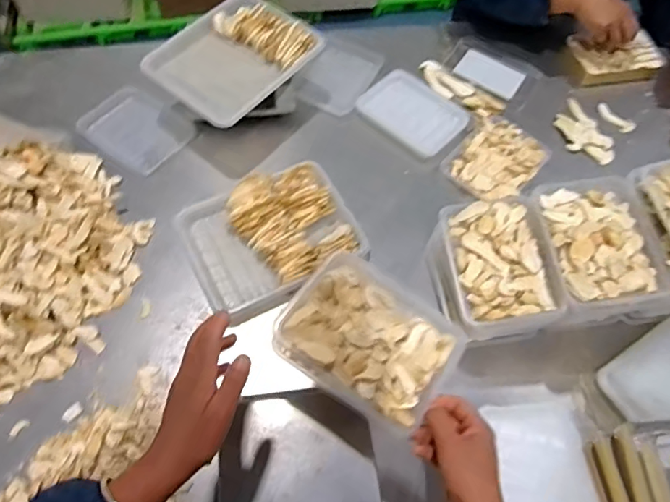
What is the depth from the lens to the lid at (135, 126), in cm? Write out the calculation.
Edges: (97, 105), (171, 156)
Real size parallel to the image plane: about 16.6 cm
Apparent size = sqrt((171 - 97)^2 + (156 - 105)^2) = 90 px
Focal length: about 510 px
Distance from the camera = focal length * real size / apparent size = 510 * 16.6 / 90 = 94.1 cm
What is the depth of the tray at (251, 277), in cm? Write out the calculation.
Edges: (196, 278), (347, 207)
Real size parallel to the image plane: about 27.0 cm
Apparent size = sqrt((347 - 196)^2 + (278 - 207)^2) = 167 px
Distance from the camera = focal length * real size / apparent size = 510 * 27.0 / 167 = 82.5 cm
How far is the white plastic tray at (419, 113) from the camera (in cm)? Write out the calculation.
Edges: (374, 84), (451, 140)
Real size parallel to the image plane: about 18.0 cm
Apparent size = sqrt((451 - 374)^2 + (140 - 84)^2) = 95 px
Distance from the camera = focal length * real size / apparent size = 510 * 18.0 / 95 = 96.6 cm
